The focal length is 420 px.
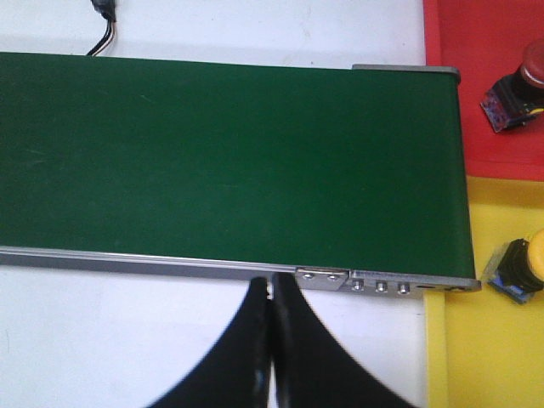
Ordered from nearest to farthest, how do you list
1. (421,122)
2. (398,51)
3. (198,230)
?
(198,230) → (421,122) → (398,51)

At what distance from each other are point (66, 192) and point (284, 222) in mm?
146

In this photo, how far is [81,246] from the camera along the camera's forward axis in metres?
0.27

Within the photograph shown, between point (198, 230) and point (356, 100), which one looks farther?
point (356, 100)

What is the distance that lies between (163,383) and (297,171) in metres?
0.18

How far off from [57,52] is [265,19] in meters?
0.20

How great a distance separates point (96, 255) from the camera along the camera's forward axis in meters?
0.27

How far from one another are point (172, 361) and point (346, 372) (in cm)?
26.6

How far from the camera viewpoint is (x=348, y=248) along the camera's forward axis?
0.863ft

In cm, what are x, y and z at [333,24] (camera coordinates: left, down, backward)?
(-6.4, -16.7, -41.4)

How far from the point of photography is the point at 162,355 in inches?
12.12

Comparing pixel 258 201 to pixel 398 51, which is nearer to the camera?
pixel 258 201

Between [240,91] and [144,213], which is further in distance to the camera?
[240,91]

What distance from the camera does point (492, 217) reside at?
1.116ft

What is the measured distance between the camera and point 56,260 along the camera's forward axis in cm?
28.4

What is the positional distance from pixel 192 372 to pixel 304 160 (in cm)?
22.3

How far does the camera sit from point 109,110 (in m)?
0.30

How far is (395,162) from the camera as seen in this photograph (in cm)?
28.5

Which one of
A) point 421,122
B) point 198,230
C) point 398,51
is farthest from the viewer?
point 398,51

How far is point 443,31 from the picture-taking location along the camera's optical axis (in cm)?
40.8

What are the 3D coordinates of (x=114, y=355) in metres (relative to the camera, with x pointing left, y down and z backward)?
(0.113, 0.118, -0.309)

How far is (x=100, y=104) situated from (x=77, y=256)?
0.361 feet

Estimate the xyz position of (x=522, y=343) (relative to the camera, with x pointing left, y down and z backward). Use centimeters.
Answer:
(-18.3, 10.8, -30.5)
